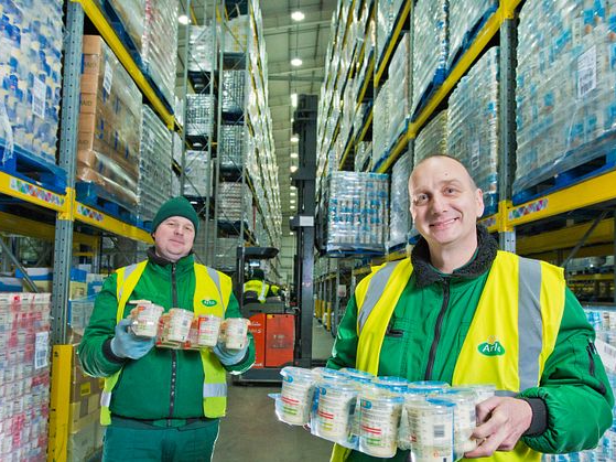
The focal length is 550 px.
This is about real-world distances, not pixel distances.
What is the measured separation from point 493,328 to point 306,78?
78.9 feet

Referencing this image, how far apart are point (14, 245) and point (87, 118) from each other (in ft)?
13.3

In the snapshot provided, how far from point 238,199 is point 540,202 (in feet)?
29.4

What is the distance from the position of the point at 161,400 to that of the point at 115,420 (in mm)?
242

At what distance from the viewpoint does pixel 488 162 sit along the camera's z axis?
3.72 m

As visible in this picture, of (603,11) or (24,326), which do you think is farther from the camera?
(24,326)

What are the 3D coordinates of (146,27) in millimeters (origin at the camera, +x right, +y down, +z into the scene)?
(-1534, -1934, 5301)

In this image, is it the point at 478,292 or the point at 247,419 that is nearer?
the point at 478,292

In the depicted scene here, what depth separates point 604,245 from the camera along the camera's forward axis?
6118mm

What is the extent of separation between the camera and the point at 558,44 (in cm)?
273

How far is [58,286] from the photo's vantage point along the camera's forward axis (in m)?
3.60

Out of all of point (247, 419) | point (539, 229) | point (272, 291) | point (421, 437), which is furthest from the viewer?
point (272, 291)

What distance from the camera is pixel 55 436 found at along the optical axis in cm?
355

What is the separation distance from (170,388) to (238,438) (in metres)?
3.45

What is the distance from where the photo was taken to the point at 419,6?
5822mm

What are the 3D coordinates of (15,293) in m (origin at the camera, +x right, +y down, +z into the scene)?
(-1.59, 0.34, 3.07)

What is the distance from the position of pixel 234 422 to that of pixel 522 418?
18.5 feet

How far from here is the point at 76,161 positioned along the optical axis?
384cm

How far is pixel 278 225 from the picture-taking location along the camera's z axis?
32695 millimetres

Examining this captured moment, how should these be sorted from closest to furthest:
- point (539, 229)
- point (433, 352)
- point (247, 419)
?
point (433, 352), point (539, 229), point (247, 419)

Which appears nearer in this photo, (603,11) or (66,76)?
(603,11)

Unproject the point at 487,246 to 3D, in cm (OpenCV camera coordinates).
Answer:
(52, 4, 159)

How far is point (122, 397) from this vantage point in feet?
8.68
